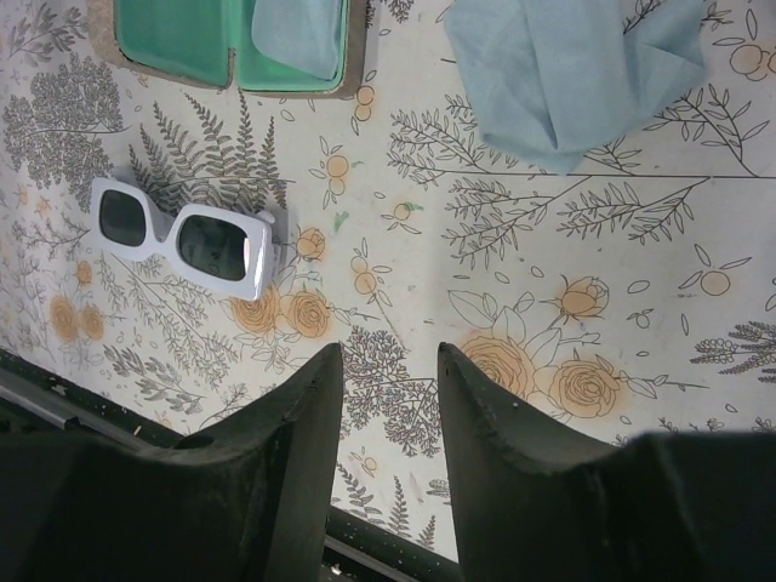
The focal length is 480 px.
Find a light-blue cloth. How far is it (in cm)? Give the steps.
Position in the image: (559, 84)
Endpoints: (466, 86), (692, 86)
Size in the image = 692 − 466 = 226 px
Physical size ≈ 8.4 cm
Depth = focal length × physical size ÷ size in the image = 480 × 8.4 ÷ 226 = 17.8 cm
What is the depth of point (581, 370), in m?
0.203
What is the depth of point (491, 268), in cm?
21.3
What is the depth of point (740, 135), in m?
0.164
